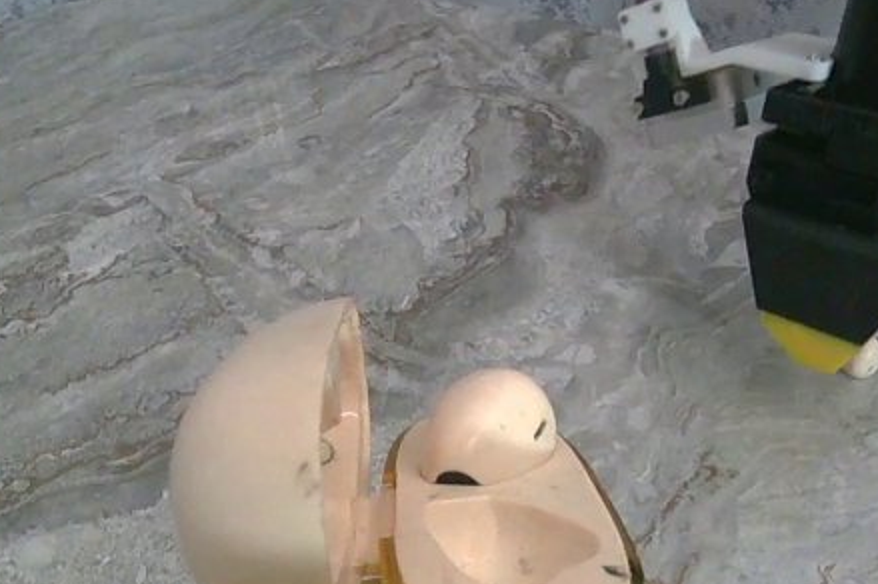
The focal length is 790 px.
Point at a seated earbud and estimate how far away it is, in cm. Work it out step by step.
Location: (491, 431)
Edge pixels: (427, 428), (555, 428)
Span in pixels = 555 − 427 = 128 px
Actual span ≈ 1.2 cm
Depth = focal length × actual span / span in pixels = 790 × 1.2 / 128 = 7.4 cm
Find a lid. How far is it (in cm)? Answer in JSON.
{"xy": [269, 473], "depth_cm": 5.9}
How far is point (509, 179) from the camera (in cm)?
40.7
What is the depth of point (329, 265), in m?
0.350
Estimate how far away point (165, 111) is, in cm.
44.4
